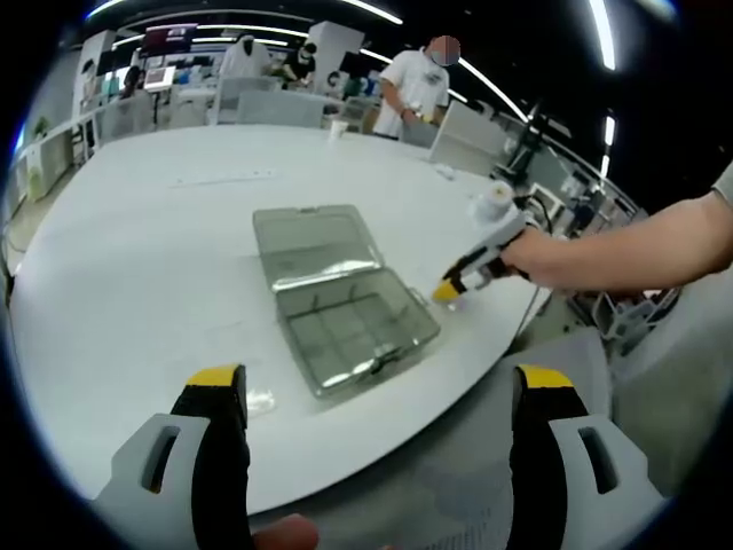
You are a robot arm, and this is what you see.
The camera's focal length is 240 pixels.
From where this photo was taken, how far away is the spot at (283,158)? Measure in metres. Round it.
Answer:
0.64 metres
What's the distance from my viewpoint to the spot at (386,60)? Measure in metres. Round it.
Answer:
3.07 metres
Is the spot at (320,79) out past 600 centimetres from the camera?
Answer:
No
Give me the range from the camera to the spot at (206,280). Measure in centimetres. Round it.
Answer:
27 centimetres
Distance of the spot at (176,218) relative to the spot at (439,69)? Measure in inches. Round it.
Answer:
71 inches
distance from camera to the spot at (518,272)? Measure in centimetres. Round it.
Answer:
30 centimetres
